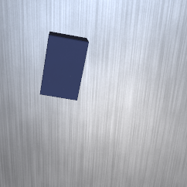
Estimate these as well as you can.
Looking at this photo, is the spot at x=186, y=66 or the spot at x=72, y=46 farther from where the picture was taken? Answer: The spot at x=186, y=66 is further.
What distance separates the block at x=63, y=66 from the camera, in m? Answer: Somewhere near 0.20 meters.
Give an estimate of the distance between the spot at x=122, y=177 and the block at x=63, y=66. Report lengths in m. Answer: Around 0.11 meters, point to point.
Which is nearer to the camera, would you say: the spot at x=122, y=177 or the spot at x=117, y=37? Answer: The spot at x=117, y=37.
How far is the spot at x=186, y=66 from the spot at x=72, y=46, in m? Answer: My estimate is 0.09 meters.
How far does the spot at x=90, y=93 lie from the point of view of this shot, in m? Answer: Around 0.23 meters.
Can you estimate how far the spot at x=69, y=113 is from the spot at x=117, y=37, in m? Answer: About 0.07 meters, straight-line.
